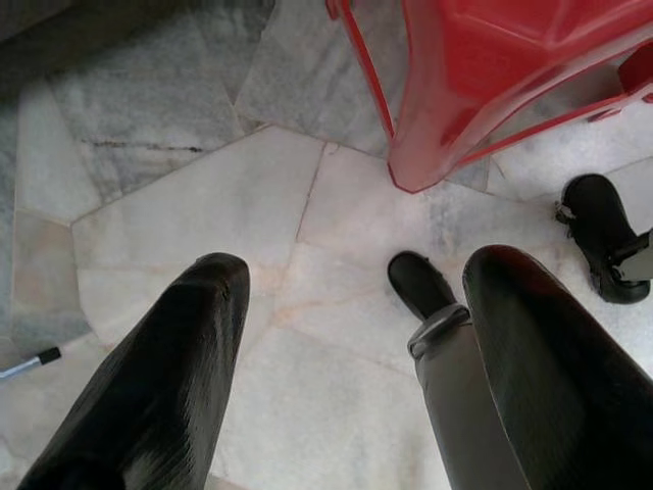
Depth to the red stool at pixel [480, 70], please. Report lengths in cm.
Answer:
Approx. 19.7 centimetres
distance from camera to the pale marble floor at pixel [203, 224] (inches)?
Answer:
Approx. 26.3 inches
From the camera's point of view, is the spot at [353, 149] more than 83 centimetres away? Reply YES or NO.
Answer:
NO
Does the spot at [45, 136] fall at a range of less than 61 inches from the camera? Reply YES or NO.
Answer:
YES
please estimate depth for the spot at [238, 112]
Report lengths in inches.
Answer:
Approx. 25.1 inches
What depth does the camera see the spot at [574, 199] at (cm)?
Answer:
Approx. 58.0 centimetres
